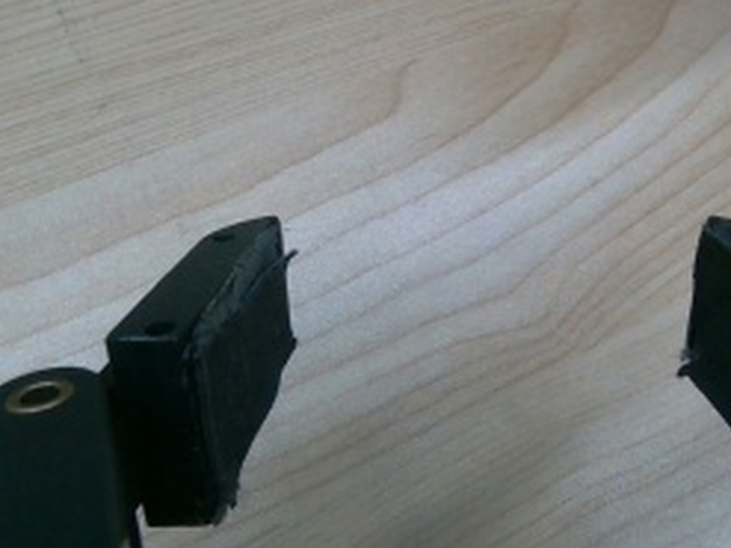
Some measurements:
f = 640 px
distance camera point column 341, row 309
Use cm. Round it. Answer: approx. 13 cm
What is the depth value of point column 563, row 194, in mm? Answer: approx. 145 mm
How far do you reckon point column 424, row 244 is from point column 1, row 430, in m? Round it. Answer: approx. 0.09 m
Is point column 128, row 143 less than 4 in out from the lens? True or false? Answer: false
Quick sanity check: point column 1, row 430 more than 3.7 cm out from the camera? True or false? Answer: true
